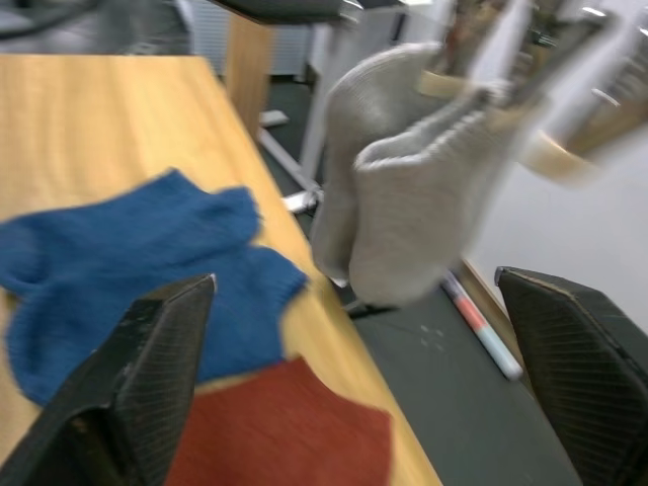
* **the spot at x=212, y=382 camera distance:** 9.4 inches.
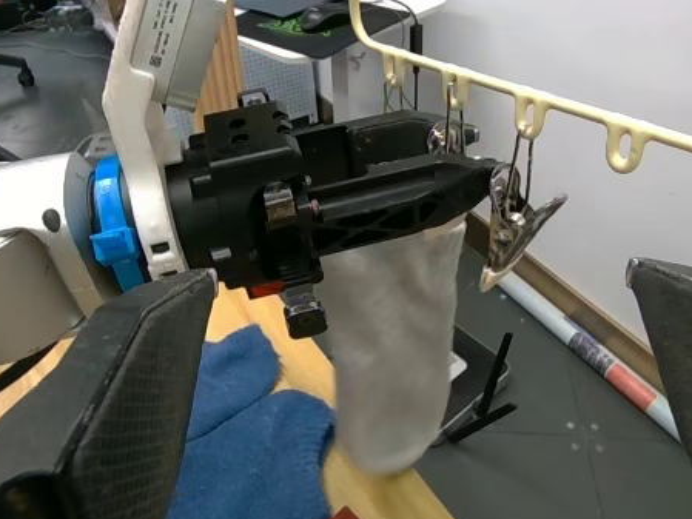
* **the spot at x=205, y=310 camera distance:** 4.0 inches.
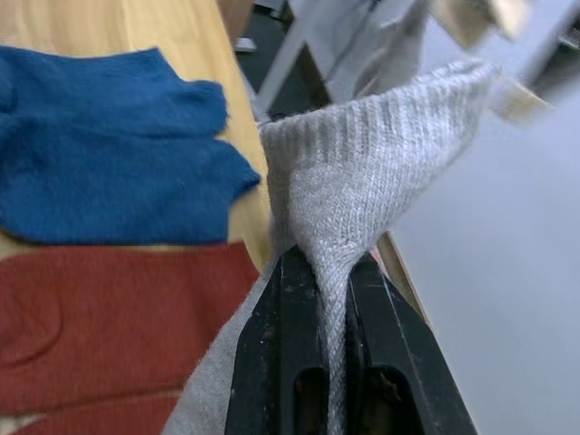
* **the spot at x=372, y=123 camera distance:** 3.1 inches.
